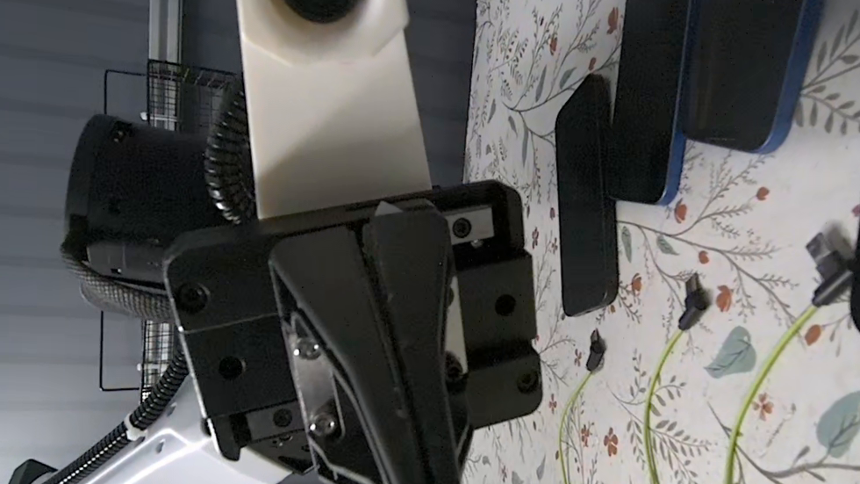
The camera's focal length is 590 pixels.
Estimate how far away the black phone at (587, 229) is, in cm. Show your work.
Real span ≈ 15.1 cm
Edges: (579, 83), (592, 310)
Apparent span = √((592 − 579)² + (310 − 83)²) = 227 px
Distance from the camera = focal length × real span ÷ apparent span = 590 × 15.1 ÷ 227 = 39.2 cm
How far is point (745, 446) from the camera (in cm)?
25.3
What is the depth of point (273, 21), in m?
0.13
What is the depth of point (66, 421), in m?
0.73
